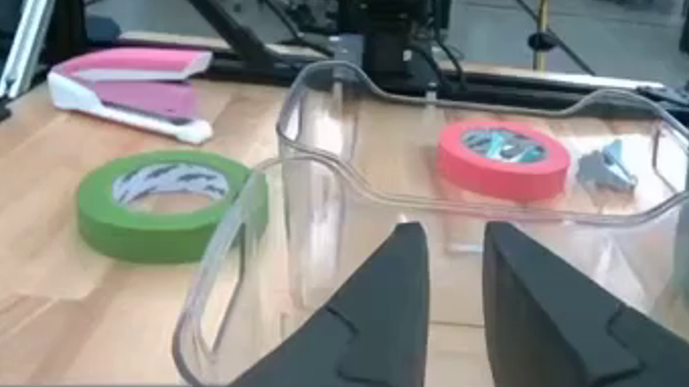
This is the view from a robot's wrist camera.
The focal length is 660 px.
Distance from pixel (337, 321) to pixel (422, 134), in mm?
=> 592 mm
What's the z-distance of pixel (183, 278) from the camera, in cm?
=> 41.4 cm
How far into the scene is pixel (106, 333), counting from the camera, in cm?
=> 36.7 cm
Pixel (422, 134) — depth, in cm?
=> 65.4 cm
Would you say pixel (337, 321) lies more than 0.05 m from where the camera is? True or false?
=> true
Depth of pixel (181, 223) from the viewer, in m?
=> 0.425 m
